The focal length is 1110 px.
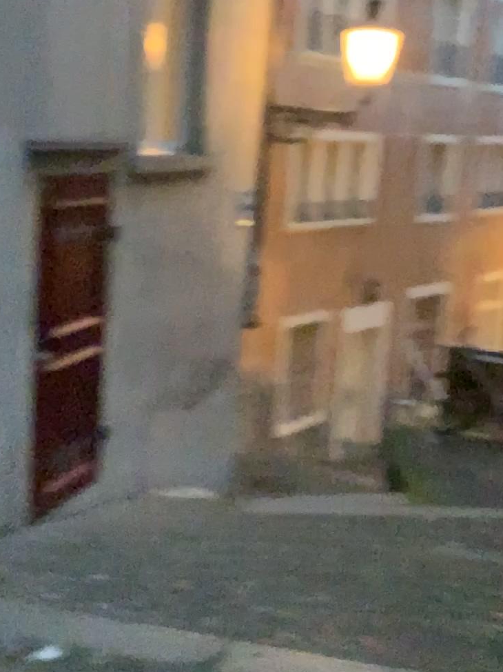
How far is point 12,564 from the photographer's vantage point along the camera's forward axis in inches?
190

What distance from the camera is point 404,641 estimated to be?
14.6ft

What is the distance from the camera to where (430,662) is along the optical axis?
4.16m

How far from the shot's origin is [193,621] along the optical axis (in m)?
4.47
